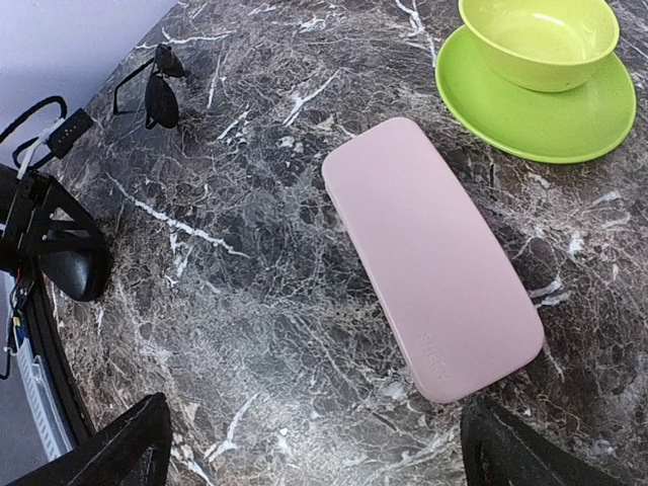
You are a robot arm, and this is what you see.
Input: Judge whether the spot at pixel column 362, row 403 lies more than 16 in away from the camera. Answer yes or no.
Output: no
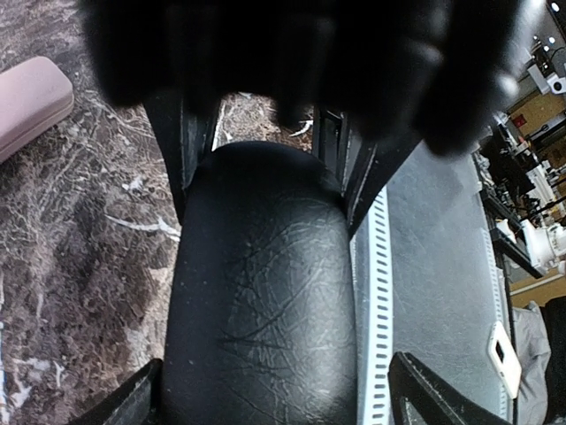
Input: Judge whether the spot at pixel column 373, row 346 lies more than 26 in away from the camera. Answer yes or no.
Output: no
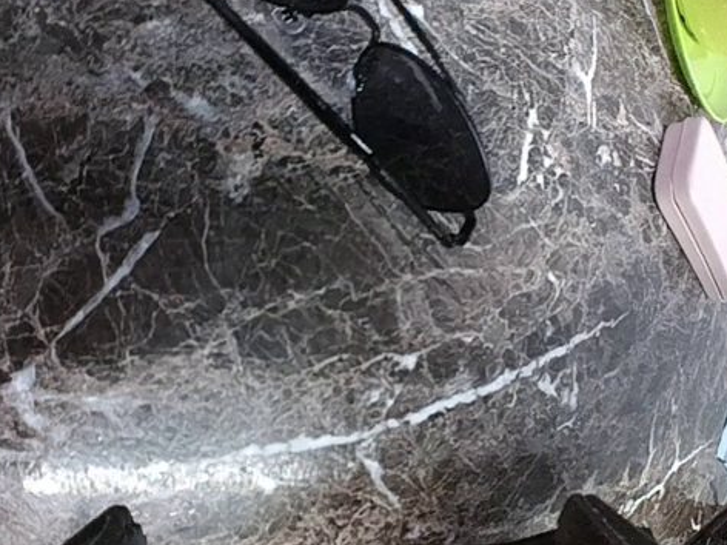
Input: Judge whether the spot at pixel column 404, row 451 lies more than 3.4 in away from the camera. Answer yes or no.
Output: yes
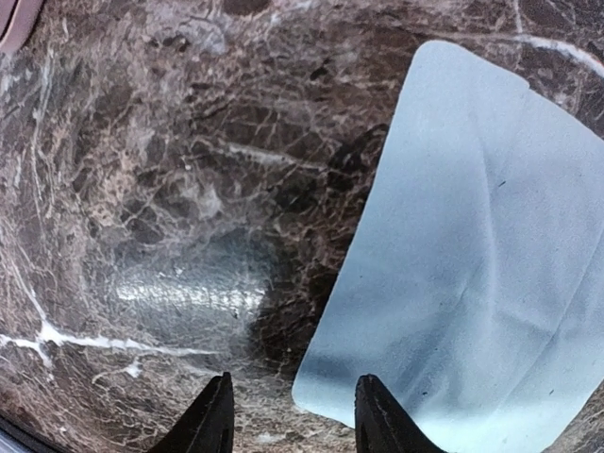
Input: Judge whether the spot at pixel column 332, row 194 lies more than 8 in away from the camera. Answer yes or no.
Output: no
